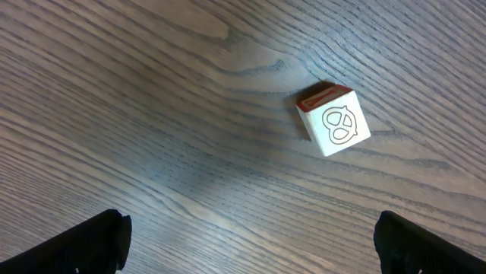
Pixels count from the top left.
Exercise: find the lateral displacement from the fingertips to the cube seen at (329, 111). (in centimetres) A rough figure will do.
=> 5 right
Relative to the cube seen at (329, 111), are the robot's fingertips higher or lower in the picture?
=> lower
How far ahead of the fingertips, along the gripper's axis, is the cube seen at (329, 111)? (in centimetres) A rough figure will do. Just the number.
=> 6
